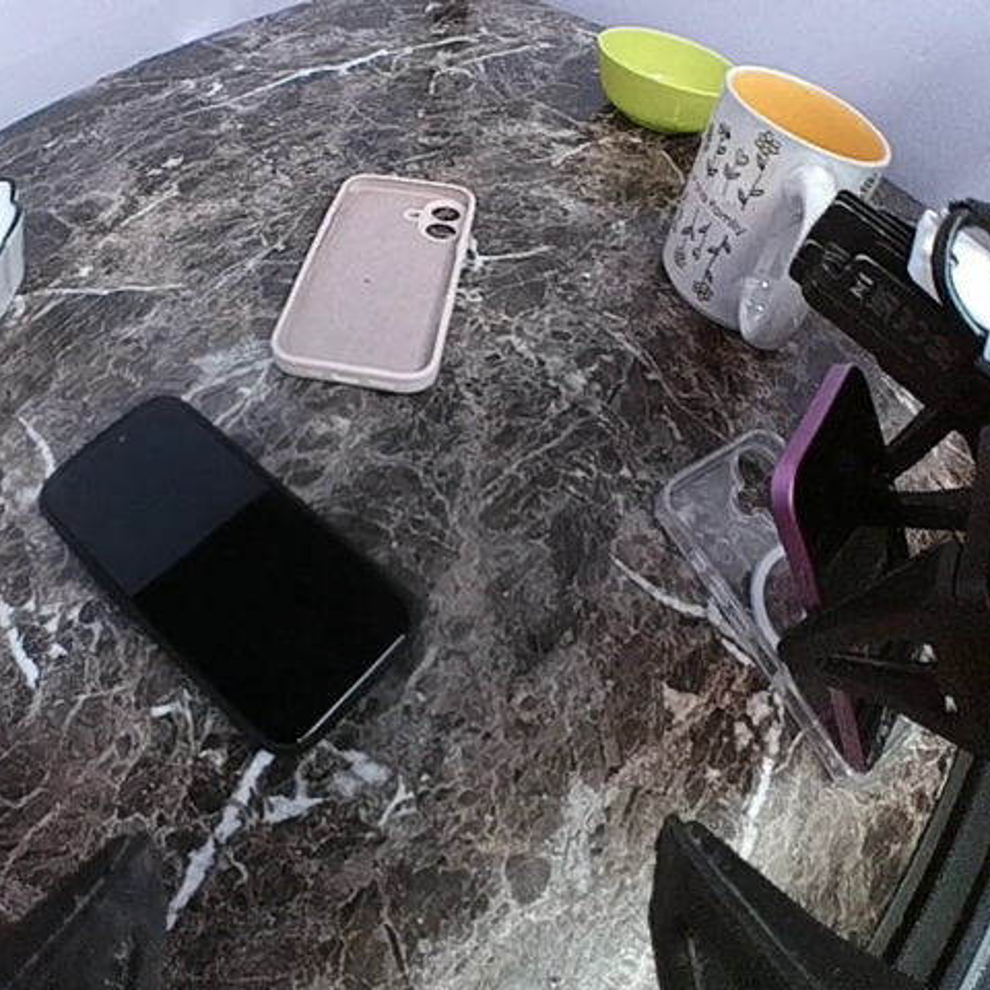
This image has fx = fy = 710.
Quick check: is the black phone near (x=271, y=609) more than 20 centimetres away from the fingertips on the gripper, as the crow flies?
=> nope
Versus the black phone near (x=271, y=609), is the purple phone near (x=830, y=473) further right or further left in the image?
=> right
